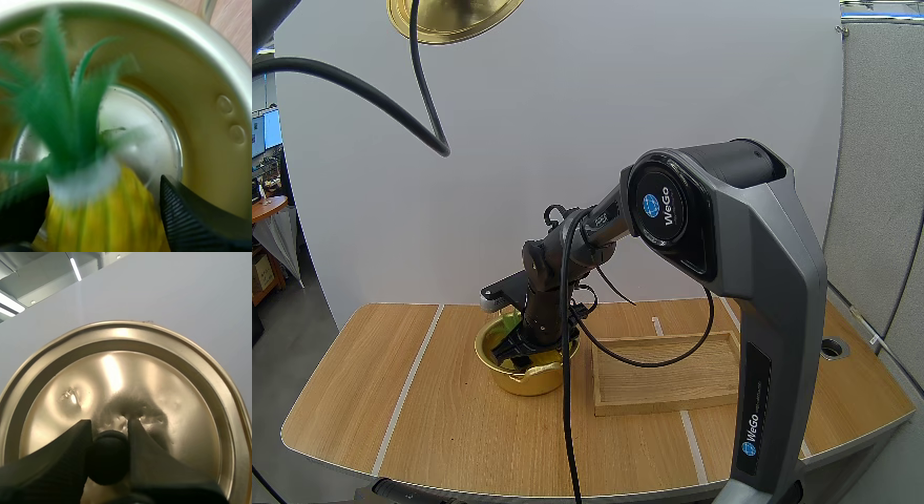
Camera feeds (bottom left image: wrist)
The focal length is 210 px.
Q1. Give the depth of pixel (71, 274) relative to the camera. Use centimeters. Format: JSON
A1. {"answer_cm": 322.6}

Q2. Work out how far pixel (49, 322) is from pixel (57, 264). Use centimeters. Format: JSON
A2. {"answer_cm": 312.6}

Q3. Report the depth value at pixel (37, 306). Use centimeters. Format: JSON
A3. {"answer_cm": 36.6}

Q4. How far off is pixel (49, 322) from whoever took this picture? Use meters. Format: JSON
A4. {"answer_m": 0.368}

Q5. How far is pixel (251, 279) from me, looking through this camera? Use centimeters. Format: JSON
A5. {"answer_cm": 37.6}

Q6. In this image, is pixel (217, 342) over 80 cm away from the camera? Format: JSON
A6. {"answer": false}

